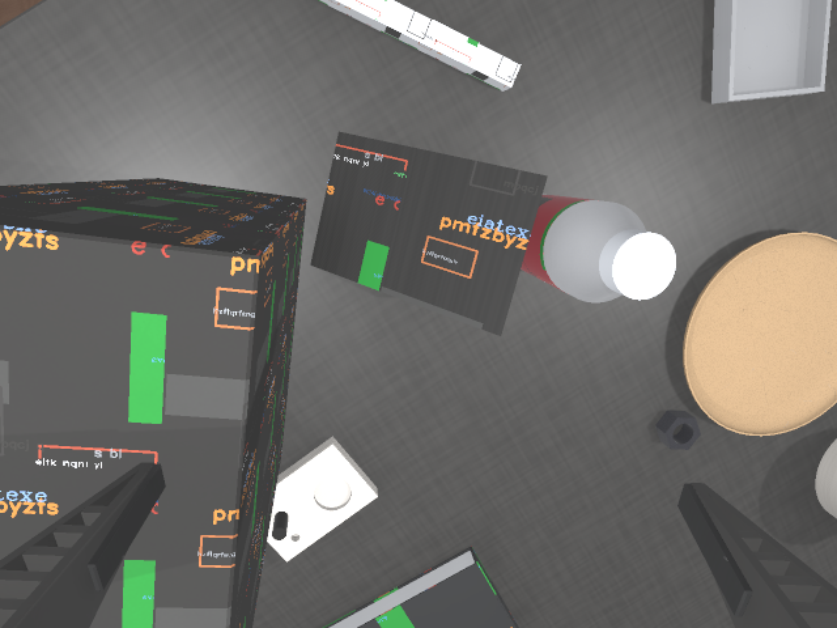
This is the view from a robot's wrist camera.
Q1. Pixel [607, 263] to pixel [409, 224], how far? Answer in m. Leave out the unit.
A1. 0.116

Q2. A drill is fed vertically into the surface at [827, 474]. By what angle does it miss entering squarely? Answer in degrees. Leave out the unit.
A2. 89

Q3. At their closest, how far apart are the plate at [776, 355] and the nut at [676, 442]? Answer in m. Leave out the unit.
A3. 0.008

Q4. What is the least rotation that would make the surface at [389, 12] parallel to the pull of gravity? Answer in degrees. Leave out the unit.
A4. 90

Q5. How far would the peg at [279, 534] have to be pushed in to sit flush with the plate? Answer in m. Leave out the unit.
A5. 0.018

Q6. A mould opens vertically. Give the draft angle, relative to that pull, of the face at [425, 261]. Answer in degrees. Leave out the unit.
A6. 49

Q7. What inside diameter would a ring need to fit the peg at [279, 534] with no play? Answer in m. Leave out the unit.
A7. 0.009

